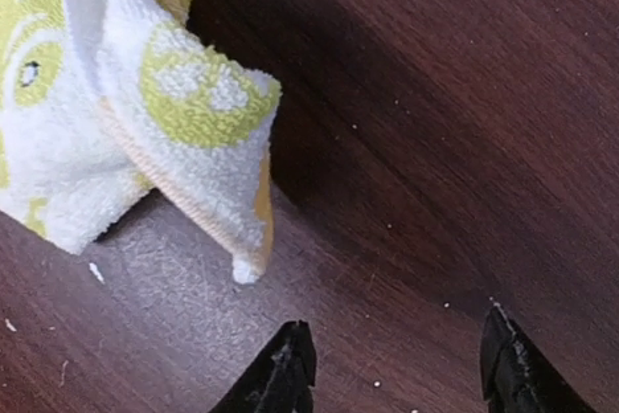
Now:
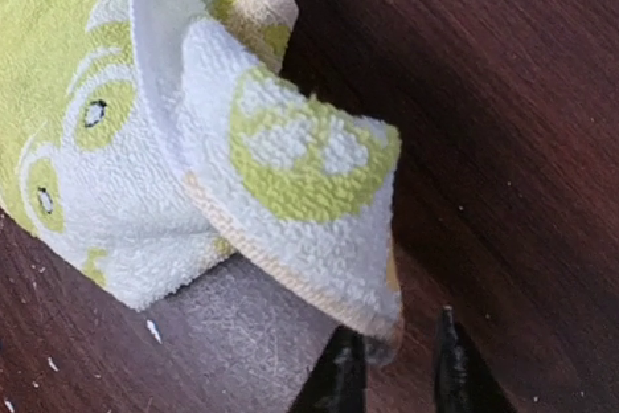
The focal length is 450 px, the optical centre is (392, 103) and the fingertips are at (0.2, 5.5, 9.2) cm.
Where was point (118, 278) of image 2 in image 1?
[56, 225]
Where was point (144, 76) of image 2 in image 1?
[72, 23]
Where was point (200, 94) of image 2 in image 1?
[118, 35]
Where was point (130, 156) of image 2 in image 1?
[62, 106]
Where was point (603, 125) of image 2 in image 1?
[483, 46]
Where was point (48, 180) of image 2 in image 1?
out of view
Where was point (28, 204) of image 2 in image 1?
out of view
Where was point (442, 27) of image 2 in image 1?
out of view
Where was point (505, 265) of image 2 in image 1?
[401, 177]
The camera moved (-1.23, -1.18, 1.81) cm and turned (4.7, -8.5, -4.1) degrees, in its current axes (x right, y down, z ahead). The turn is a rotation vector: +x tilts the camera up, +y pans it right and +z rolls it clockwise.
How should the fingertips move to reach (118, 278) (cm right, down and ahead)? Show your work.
Same point in image 1: (56, 225)
Lens distortion: too large to triangulate
Depth by eye ≈ 11.6 cm
Right of the camera ≈ -8.7 cm
Down from the camera ≈ 5.5 cm
Offset = (right, down, depth) - fingertips = (-8.7, 5.5, 11.6) - (0.2, 5.5, 9.2) = (-8.9, 0.0, 2.4) cm
If I closed now, would that point be between the fingertips? no
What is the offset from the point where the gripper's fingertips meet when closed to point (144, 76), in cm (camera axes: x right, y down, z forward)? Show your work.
Same point in image 1: (72, 23)
Lens distortion: too large to triangulate
Depth by eye ≈ 8.6 cm
Right of the camera ≈ -5.3 cm
Down from the camera ≈ -0.6 cm
Offset = (right, down, depth) - fingertips = (-5.3, -0.6, 8.6) - (0.2, 5.5, 9.2) = (-5.5, -6.1, -0.6) cm
If I closed now, would that point be between the fingertips? no
